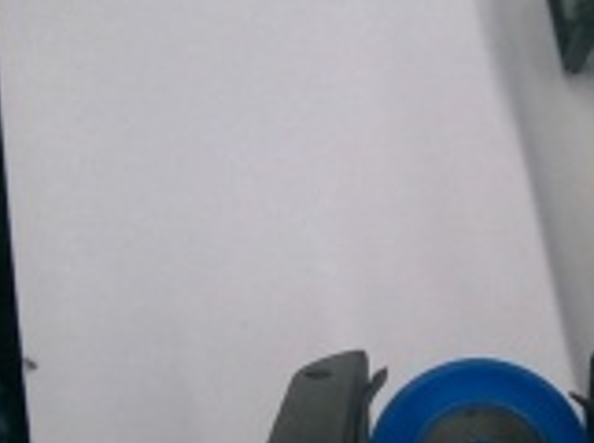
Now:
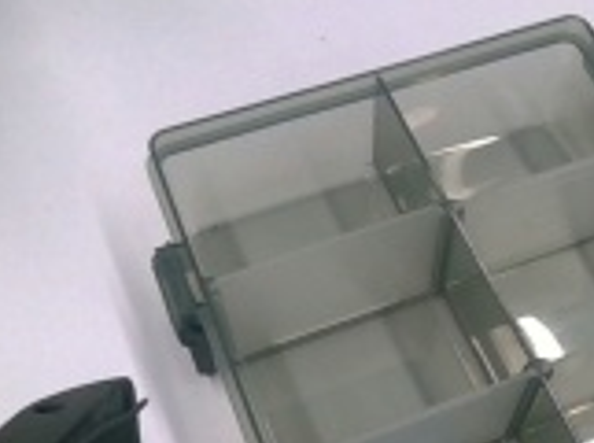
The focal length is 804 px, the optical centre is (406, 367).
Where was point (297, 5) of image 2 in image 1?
out of view
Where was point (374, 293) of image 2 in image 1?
out of view
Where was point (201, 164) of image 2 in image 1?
out of view
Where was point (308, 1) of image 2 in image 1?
out of view
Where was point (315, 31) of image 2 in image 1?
out of view
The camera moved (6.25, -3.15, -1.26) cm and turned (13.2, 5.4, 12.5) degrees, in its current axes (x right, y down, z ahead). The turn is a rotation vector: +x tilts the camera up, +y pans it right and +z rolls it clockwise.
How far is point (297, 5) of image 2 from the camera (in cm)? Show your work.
Match in image 1: out of view, so can't triangulate
Depth by eye ≈ 28.3 cm
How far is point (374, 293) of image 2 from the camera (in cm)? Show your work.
Match in image 1: out of view, so can't triangulate
Depth by eye ≈ 21.9 cm
